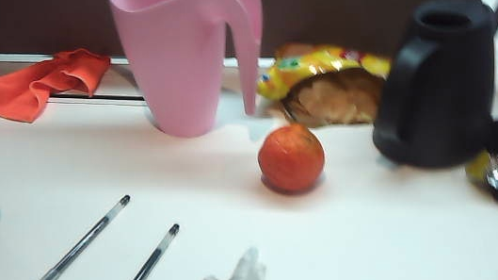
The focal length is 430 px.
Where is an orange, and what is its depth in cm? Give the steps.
Position in the image: (291, 153)
Edges: (281, 127), (302, 189)
Span in the image = √((302 − 281)² + (189 − 127)²) = 65 px
True span ≈ 7.2 cm
Depth = focal length × true span ÷ span in the image = 430 × 7.2 ÷ 65 = 47.6 cm
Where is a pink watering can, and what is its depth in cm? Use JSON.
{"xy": [170, 21], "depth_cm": 47.2}
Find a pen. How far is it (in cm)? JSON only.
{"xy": [53, 274], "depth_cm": 40.4}
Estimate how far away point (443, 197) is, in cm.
46.6
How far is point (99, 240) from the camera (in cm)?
43.9
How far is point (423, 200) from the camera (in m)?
0.465
